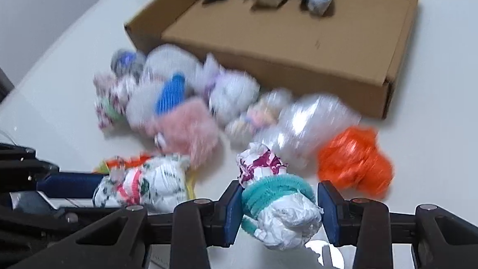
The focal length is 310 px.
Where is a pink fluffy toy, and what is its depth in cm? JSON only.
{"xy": [187, 130], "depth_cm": 22.7}
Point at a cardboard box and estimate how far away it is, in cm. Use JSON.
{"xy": [348, 54], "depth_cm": 31.1}
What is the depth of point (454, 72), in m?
0.284
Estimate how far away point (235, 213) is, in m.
0.112
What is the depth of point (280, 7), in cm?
38.3
